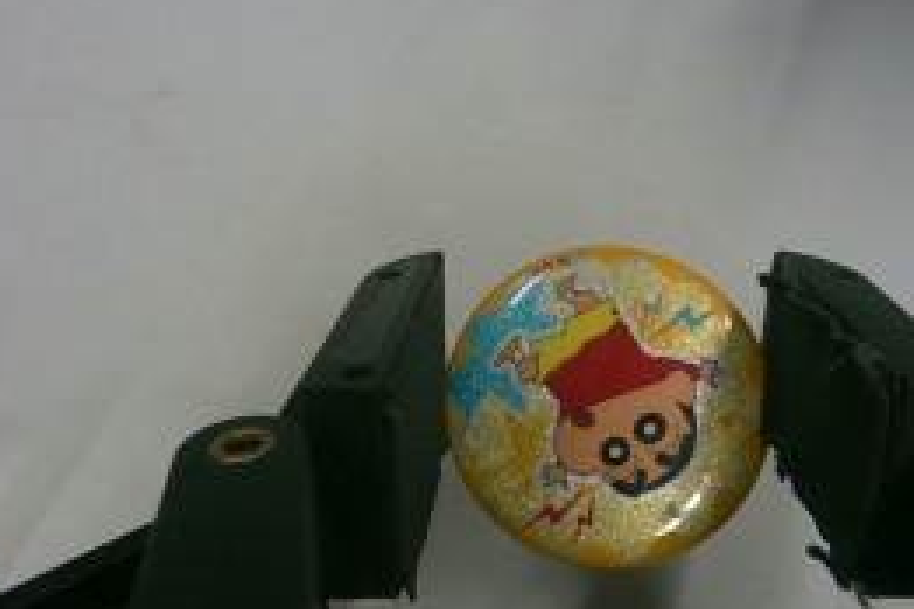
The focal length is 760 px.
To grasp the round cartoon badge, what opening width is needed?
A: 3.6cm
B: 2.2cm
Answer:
A
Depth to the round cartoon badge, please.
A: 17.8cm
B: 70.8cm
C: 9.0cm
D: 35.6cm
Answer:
C
